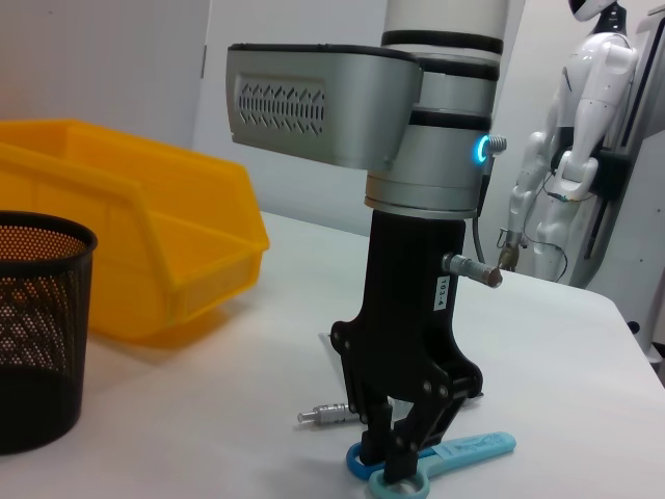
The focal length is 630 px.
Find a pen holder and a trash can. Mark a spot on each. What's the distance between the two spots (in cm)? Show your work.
Pen holder: at (32, 322), depth ≈ 30.7 cm
Trash can: at (40, 343), depth ≈ 31.4 cm
Gap in the image plane ≈ 1.1 cm
Depth gap = 31.4 − 30.7 = 0.7 cm
Straight-line distance = √(gap in the image plane² + depth gap²) = √(1.1² + 0.7²) = 1.3 cm
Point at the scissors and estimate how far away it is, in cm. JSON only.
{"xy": [474, 449], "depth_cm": 39.0}
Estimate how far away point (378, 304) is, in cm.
30.2
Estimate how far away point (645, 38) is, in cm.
186.1
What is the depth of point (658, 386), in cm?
55.6
